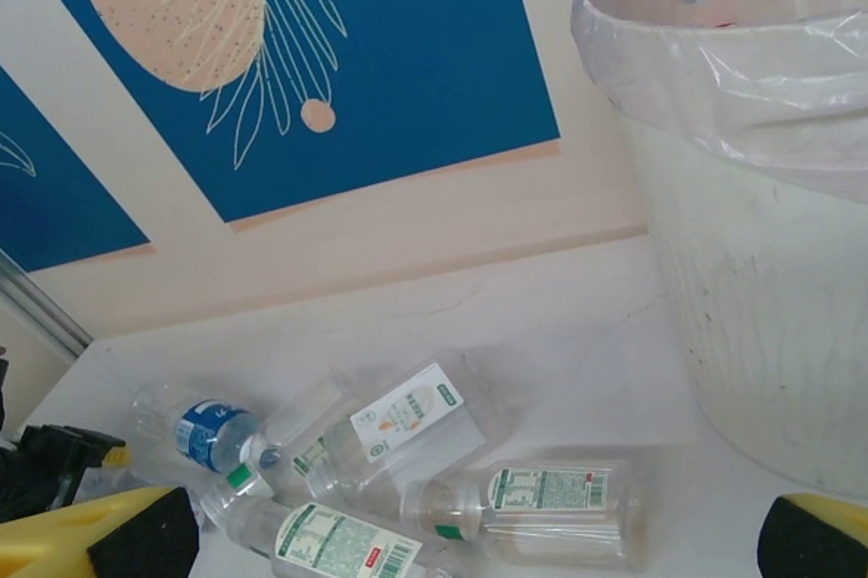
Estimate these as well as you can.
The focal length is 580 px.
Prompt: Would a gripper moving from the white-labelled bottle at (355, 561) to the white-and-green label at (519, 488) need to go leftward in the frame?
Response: No

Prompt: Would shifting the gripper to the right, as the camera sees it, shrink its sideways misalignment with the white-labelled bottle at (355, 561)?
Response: No

